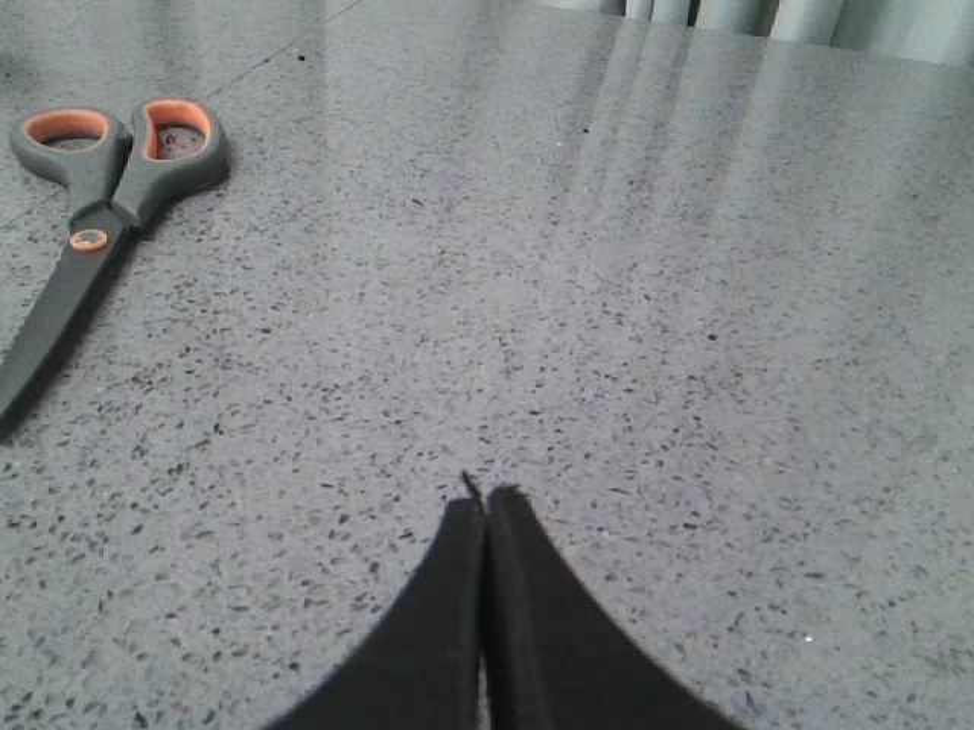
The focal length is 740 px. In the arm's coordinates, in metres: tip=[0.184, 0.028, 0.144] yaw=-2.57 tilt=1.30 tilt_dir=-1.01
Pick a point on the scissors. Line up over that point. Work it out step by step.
Scissors: pixel (95, 225)
Spot straight below the gripper: (486, 693)
Offset right in the picture ≈ -0.128 m
Offset up in the picture ≈ 0.150 m
Picture right, in the arm's axes = (cos(yaw), sin(yaw)) = (cos(-2.57), sin(-2.57)) = (-0.841, -0.541)
Picture up, in the arm's axes = (-sin(yaw), cos(yaw)) = (0.541, -0.841)
Move = offset right * picture right + offset up * picture up = -0.128 * (-0.841, -0.541) + 0.150 * (0.541, -0.841) = (0.189, -0.057) m
New position = tip + move = (0.184, 0.028) + (0.189, -0.057) = (0.373, -0.029) m
Distance to move = sqrt(0.189^2 + (-0.057)^2) = 0.197 m
Lined up already (within 0.02 m)? 0.197 >= 0.02, so no
